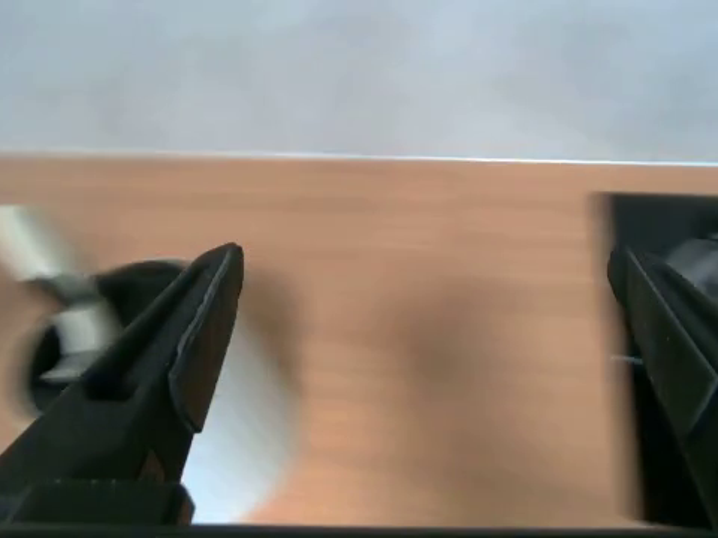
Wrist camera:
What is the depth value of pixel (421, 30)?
0.624 metres.
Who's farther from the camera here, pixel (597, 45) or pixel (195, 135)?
Pixel (195, 135).
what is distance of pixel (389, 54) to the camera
0.657 metres.
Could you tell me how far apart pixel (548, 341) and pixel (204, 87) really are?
0.622 metres.
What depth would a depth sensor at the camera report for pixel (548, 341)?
0.547 metres.
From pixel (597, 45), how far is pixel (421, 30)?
0.221 metres.
